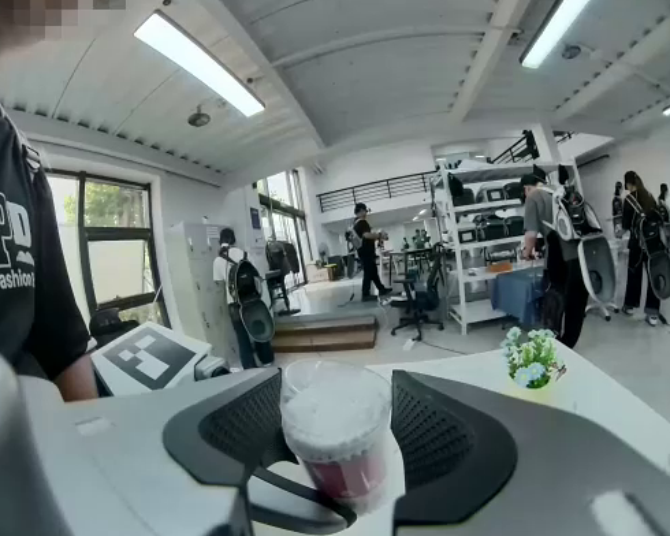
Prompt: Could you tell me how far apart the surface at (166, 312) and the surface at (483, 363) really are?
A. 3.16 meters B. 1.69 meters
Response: A

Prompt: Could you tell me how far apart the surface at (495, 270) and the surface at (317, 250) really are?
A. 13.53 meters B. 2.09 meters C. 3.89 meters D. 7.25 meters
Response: C

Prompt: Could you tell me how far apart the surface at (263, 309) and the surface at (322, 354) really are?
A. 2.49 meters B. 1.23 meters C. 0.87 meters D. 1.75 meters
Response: C

